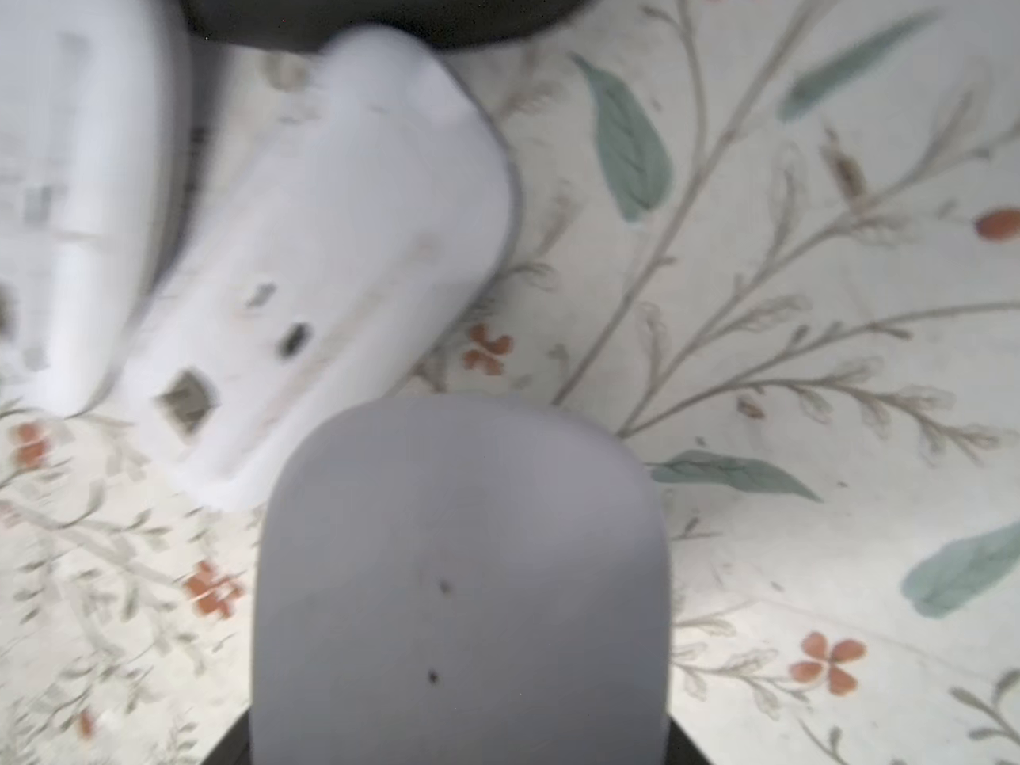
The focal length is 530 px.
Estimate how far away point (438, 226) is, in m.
0.103
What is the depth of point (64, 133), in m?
0.118
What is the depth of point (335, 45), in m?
0.108
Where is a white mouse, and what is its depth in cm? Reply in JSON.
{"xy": [358, 236], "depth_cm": 10.8}
